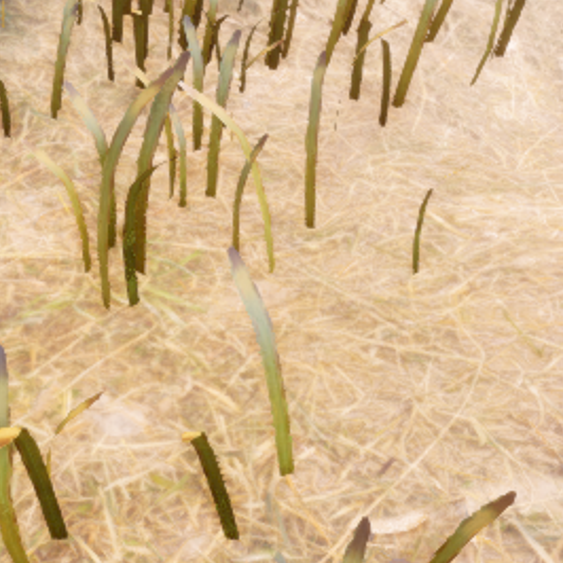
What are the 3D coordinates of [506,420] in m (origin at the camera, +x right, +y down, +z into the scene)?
(0.74, 0.45, 2.32)

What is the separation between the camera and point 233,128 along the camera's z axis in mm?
2785

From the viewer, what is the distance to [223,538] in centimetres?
207

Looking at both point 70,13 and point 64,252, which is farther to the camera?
point 70,13

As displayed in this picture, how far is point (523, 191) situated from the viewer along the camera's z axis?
3721 millimetres

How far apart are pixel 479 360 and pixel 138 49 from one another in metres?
2.71

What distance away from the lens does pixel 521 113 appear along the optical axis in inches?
182

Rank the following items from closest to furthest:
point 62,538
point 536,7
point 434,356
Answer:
point 62,538 < point 434,356 < point 536,7

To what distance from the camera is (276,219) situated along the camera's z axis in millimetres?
3548

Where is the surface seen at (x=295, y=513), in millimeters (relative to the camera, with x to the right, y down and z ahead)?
(37, 698, 2119)

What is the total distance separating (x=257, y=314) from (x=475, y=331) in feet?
3.62

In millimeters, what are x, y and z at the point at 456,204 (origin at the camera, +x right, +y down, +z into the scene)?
(909, -418, 3584)

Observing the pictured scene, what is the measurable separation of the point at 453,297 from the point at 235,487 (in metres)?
1.27

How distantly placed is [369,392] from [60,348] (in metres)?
1.23

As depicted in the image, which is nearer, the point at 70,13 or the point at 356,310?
the point at 356,310

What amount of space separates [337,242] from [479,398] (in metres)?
1.18

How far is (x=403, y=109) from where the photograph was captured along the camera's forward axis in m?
4.45

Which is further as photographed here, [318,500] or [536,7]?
[536,7]

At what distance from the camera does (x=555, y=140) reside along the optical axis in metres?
4.34

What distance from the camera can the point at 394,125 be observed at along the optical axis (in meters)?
4.30

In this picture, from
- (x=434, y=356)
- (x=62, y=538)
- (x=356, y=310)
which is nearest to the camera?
(x=62, y=538)

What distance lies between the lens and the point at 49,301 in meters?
2.97

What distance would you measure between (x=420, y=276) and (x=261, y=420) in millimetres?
1064
